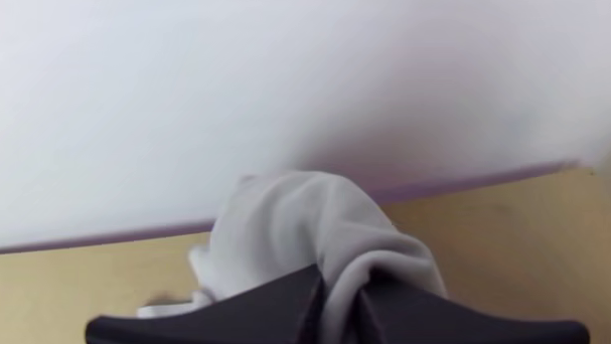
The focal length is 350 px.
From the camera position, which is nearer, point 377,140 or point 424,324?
point 424,324

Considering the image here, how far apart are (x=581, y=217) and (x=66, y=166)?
0.689 meters

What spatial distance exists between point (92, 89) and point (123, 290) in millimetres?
201

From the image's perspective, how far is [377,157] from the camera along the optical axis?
15.13 inches

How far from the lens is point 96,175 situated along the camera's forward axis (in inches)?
11.13

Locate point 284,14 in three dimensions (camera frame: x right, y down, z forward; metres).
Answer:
(-0.017, -0.111, 0.227)

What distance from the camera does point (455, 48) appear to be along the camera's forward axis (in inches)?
11.45

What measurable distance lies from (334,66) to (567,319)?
41.1 cm

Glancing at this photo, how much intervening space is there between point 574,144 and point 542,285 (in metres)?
0.355

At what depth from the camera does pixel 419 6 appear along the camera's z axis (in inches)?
9.72

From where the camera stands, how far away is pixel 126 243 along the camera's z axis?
340 mm

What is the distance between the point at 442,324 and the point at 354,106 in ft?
0.928

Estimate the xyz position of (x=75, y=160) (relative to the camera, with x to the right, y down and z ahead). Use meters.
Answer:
(-0.206, -0.011, 0.261)

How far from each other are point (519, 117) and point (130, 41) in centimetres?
45.9

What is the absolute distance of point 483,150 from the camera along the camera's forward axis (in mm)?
441

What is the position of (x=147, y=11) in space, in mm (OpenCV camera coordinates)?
(-105, -105, 194)

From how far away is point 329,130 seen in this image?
330 millimetres

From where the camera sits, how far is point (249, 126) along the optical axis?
0.298m

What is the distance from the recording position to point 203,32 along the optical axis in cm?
22.0

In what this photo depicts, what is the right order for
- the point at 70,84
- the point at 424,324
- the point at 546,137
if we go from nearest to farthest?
the point at 424,324 < the point at 70,84 < the point at 546,137

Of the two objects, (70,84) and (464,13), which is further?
(464,13)

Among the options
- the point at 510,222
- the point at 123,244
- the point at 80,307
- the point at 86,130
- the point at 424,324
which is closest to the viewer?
the point at 424,324

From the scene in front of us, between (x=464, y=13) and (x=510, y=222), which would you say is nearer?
(x=464, y=13)
